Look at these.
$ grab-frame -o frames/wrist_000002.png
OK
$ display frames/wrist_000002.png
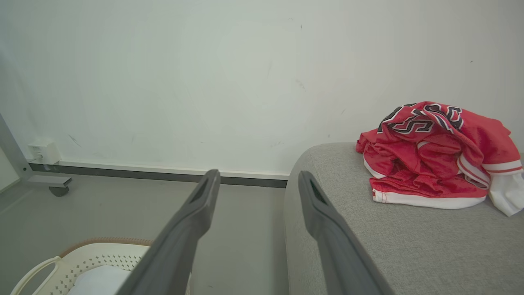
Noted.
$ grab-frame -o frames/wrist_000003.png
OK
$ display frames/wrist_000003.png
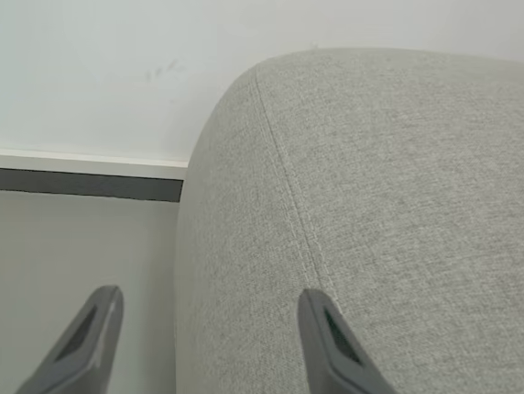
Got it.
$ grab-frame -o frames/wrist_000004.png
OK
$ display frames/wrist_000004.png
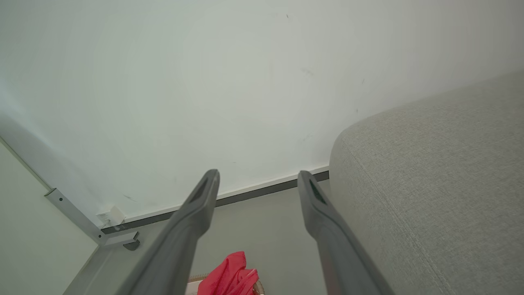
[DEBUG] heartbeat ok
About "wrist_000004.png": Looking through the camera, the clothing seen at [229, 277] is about 17.6 inches away.
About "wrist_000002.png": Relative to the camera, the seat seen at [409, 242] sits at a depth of 9.4 inches.
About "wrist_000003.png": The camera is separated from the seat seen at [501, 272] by 6.5 inches.
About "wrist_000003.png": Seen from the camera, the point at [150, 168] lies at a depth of 26.0 inches.
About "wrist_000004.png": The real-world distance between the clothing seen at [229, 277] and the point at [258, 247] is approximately 9.3 inches.
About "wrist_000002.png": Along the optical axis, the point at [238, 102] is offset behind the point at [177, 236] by 24.5 inches.
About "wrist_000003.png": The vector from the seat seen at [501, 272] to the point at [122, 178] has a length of 22.9 inches.
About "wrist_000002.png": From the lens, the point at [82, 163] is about 33.1 inches away.
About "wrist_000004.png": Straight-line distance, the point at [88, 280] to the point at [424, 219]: 44.4 inches.
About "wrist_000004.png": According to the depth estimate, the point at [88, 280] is 30.5 inches from the camera.
